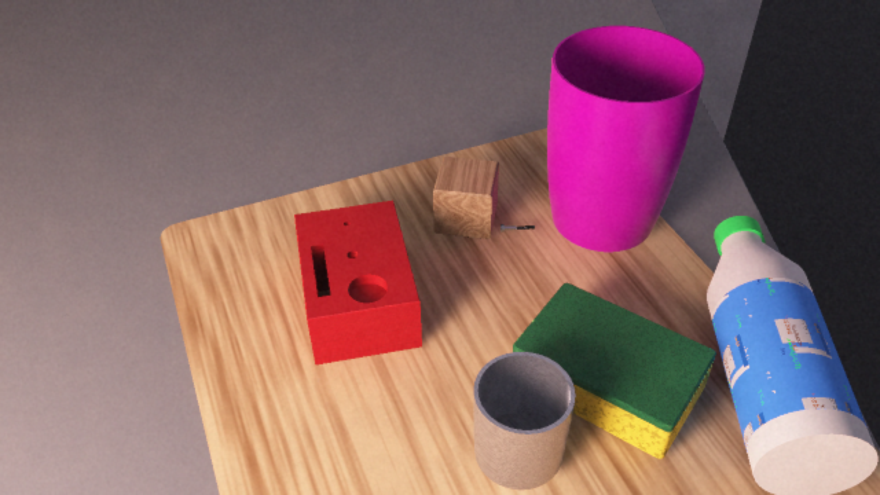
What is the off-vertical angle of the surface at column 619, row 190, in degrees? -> roughly 4 degrees
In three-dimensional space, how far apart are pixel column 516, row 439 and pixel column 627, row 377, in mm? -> roughly 86 mm
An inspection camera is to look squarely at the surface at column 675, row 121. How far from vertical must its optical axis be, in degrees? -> roughly 89 degrees
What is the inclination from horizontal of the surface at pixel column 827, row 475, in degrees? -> roughly 90 degrees
